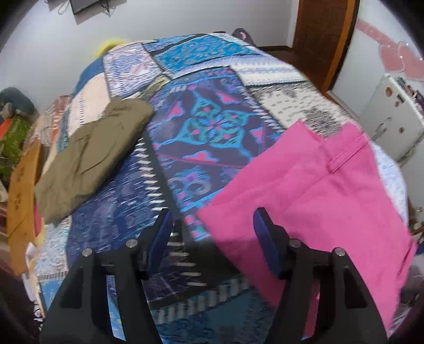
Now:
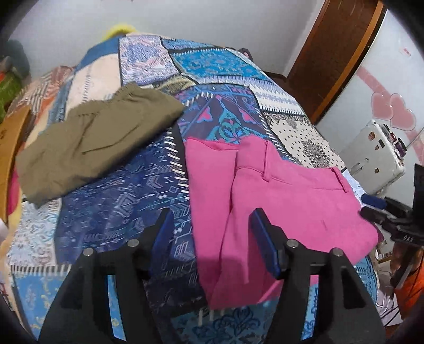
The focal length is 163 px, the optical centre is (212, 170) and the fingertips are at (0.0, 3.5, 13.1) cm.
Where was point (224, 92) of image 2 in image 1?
[198, 80]
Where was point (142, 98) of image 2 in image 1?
[122, 110]
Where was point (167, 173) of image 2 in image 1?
[137, 179]
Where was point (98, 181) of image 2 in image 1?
[96, 195]
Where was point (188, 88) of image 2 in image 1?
[162, 87]
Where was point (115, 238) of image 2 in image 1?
[108, 244]
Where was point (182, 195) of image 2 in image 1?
[148, 199]
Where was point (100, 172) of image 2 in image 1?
[96, 187]
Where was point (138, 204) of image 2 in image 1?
[114, 212]
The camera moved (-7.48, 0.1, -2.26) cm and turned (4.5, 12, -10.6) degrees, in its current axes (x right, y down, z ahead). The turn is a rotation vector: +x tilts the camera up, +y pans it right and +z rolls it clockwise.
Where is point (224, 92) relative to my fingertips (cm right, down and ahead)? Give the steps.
Same point in image 1: (198, 80)
Lens distortion: noticeable, but triangulation still works here
Without the rotation = (198, 80) rotated by (-4.5, -12, 10.6) degrees = (180, 90)
Parallax in x = 180 - 224 = -44 px
Pixels from centre = 180 - 212 = -32 px
Depth = (focal length · move right - pixels from centre · move ahead) / parallax = (163 · (-7.48) - (-32) · (-2.26)) / (-44) = (-1219.24 - 72.32) / (-44) = -1291.56 / (-44) = 29.4 cm
Right of the camera ≈ 2.4 cm
Down from the camera ≈ -15.4 cm
From the fingertips = (right, down, depth) - fingertips = (2.4, -15.4, 29.4) - (0.0, 3.5, 13.1) = (2.4, -18.9, 16.3) cm
Would closing now pinch that exact spot? no
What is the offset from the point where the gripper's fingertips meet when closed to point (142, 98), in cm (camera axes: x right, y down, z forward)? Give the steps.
Same point in image 1: (122, 110)
Lens distortion: too large to triangulate
Estimated depth ≈ 26.1 cm
Right of the camera ≈ -13.0 cm
Down from the camera ≈ -13.4 cm
From the fingertips = (right, down, depth) - fingertips = (-13.0, -13.4, 26.1) - (0.0, 3.5, 13.1) = (-13.0, -16.9, 13.0) cm
Would closing now pinch that exact spot? no
